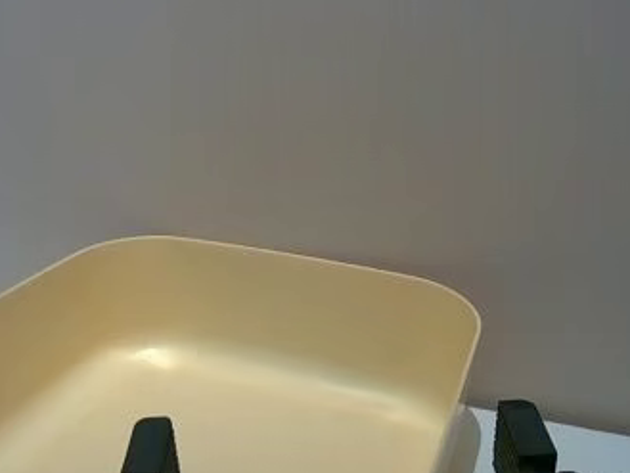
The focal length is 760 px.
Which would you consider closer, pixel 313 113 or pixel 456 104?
pixel 456 104

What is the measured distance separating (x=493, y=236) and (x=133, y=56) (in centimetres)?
22.3

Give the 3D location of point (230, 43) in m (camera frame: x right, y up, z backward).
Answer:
(-0.045, 0.102, -0.406)

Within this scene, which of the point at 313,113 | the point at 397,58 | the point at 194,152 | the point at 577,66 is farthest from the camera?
the point at 194,152

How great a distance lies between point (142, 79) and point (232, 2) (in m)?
0.072

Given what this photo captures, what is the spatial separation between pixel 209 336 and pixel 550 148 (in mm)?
234

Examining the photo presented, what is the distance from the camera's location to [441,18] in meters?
0.367

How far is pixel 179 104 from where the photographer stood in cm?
43.1

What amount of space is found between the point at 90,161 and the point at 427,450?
263 mm

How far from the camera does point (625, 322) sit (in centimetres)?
40.1

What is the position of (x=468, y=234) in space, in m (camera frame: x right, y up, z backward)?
(0.083, 0.001, -0.409)

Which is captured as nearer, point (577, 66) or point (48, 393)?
point (577, 66)

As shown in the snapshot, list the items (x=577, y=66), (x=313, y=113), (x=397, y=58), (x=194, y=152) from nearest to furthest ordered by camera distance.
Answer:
(x=577, y=66) → (x=397, y=58) → (x=313, y=113) → (x=194, y=152)

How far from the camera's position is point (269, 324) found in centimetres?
46.0

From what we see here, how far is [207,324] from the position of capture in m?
0.475

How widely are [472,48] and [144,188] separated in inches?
8.35

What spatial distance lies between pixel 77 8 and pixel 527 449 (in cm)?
36.3

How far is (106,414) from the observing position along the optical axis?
426 millimetres

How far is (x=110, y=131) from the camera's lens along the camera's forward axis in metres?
0.453

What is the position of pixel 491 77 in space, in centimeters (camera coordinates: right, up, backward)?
(8.6, 7.7, -37.1)

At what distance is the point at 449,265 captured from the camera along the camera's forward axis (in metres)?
0.420

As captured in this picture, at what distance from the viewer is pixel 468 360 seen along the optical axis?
0.331 m

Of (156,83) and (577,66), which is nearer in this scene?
(577,66)
